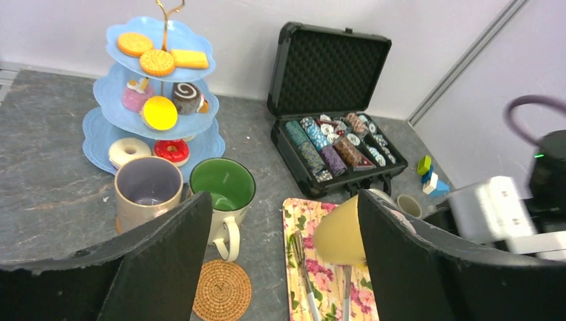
Direction to move the gripper sideways, toward the small beige cup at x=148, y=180: left.
Sliding the small beige cup over to the woven coaster at x=223, y=299 would move it in the image in this vertical direction: down.
the on-screen vertical direction for getting the green-lined mug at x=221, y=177 to the woven coaster at x=223, y=299 is down
